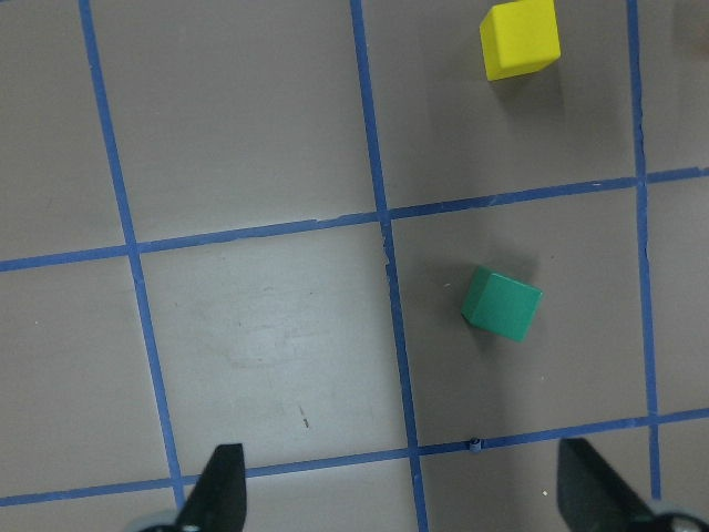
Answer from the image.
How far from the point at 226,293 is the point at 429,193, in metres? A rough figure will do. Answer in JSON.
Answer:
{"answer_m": 0.21}
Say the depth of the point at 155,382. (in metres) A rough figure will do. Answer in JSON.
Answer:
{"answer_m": 0.50}
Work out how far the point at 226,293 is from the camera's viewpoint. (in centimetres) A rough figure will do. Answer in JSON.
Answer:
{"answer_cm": 49}
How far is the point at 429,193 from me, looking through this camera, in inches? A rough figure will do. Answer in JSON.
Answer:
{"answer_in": 19}
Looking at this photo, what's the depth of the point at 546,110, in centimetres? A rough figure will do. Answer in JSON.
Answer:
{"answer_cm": 47}
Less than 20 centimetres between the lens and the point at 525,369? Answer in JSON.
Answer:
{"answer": false}
